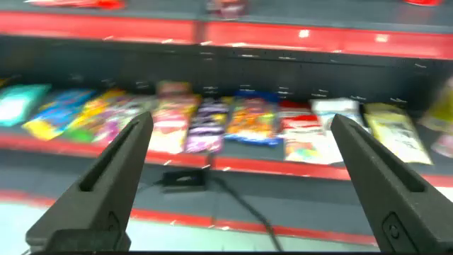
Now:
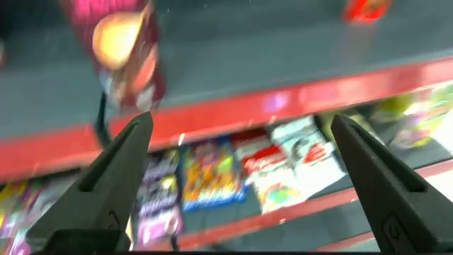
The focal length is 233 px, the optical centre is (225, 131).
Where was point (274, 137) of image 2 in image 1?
[315, 109]
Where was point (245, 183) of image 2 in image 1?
[279, 135]
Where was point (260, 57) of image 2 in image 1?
[315, 11]
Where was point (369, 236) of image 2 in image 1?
hidden
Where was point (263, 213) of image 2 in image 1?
[286, 161]
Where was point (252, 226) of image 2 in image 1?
[276, 169]
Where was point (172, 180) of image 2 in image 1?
[223, 117]
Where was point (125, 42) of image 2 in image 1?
out of view
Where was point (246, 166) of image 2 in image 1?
[284, 122]
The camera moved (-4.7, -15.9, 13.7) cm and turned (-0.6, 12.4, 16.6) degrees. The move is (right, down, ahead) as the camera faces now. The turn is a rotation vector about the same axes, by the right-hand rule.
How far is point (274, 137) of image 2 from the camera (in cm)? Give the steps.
Same point in image 1: (315, 109)
Lens distortion: small
Corrected for the turn = (315, 109) rotated by (0.6, -12.4, -16.6) degrees = (252, 91)
Shift in y = 91 − 137 = -46 px
Pixels from centre = 91 − 131 = -40 px
Depth = (focal length × move down − pixels from centre × move ahead) ÷ shift = (233 × (-15.9) − (-40) × 13.7) ÷ (-46) = (-3704.7 − (-548)) ÷ (-46) = -3156.7 ÷ (-46) = 68.6 cm
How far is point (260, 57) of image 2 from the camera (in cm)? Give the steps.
Same point in image 1: (315, 11)
Lens distortion: small
Corrected for the turn = (315, 11) rotated by (0.6, -12.4, -16.6) degrees = (226, 0)
Shift in y = 0 − 57 = -57 px
Pixels from centre = 0 − 131 = -131 px
Depth = (focal length × move down − pixels from centre × move ahead) ÷ shift = (233 × (-15.9) − (-131) × 13.7) ÷ (-57) = (-3704.7 − (-1794.7)) ÷ (-57) = -1910 ÷ (-57) = 33.5 cm
